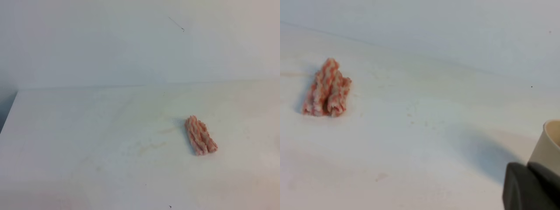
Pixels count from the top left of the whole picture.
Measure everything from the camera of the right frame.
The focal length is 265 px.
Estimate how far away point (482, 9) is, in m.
0.525
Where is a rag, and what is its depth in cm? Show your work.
Pixel: (327, 88)
Endpoints: (311, 85), (348, 92)
Span in pixels = √((348 − 311)² + (92 − 85)²) = 38 px
True span ≈ 5.4 cm
Distance = focal length × true span ÷ span in pixels = 265 × 5.4 ÷ 38 = 37.7 cm
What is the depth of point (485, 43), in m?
0.566
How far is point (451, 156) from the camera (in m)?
0.364
